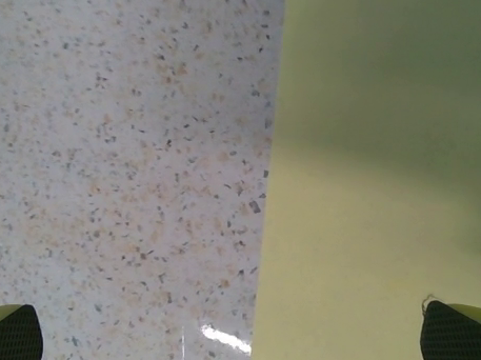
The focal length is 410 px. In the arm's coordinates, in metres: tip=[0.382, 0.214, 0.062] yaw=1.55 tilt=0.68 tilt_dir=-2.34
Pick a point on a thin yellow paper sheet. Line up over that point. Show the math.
Thin yellow paper sheet: pixel (415, 183)
Going straight down, the gripper lands at: (310, 273)
Gap right in the image ≈ 0.033 m
Gap up in the image ≈ 0.031 m
Image right, in the arm's axes = (cos(yaw), sin(yaw)) = (cos(1.55), sin(1.55)) = (0.021, 1.000)
Image up, in the arm's axes = (-sin(yaw), cos(yaw)) = (-1.000, 0.021)
Move = gap right × image right + gap up × image up = 0.033 × (0.021, 1.000) + 0.031 × (-1.000, 0.021) = (-0.030, 0.034) m
Goal = tip + move = (0.382, 0.214) + (-0.030, 0.034) = (0.352, 0.248) m
Length of the move = √((-0.030)² + 0.034²) = 0.045 m
Lined up already (within 0.02 m)? 0.045 ≥ 0.02, so no
